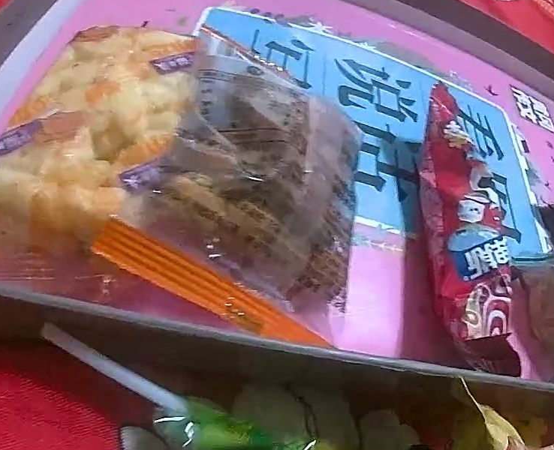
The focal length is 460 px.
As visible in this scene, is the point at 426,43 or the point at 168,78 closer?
the point at 168,78

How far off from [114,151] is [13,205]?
2.7 centimetres

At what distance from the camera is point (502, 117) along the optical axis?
0.231 metres

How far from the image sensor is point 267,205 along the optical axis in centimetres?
10.7

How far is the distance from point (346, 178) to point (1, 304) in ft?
0.300

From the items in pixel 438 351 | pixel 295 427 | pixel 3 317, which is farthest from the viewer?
pixel 438 351

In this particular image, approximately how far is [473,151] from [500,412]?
9.0cm

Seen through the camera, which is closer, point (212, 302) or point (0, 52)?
point (212, 302)

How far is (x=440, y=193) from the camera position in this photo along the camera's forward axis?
0.150m

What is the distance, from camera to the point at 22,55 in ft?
0.486

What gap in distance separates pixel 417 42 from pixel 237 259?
20.0cm

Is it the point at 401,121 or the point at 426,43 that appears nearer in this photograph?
the point at 401,121

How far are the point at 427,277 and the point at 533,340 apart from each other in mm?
48

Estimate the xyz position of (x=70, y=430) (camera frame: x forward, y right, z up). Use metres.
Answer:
(0.094, -0.050, -0.045)

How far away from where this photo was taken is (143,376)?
0.348 ft

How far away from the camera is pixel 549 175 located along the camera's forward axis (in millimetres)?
216

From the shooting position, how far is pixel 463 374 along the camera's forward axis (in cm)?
9.7

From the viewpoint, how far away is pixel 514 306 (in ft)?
0.497

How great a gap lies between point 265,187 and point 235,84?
32 millimetres

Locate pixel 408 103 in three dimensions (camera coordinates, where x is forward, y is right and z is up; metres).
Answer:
(0.204, 0.058, 0.058)

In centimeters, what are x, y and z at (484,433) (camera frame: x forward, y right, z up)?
(8.9, 4.7, -4.6)

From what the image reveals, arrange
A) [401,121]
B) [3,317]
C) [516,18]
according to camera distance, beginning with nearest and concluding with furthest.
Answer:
[3,317] → [401,121] → [516,18]

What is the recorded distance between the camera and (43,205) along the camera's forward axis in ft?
0.310
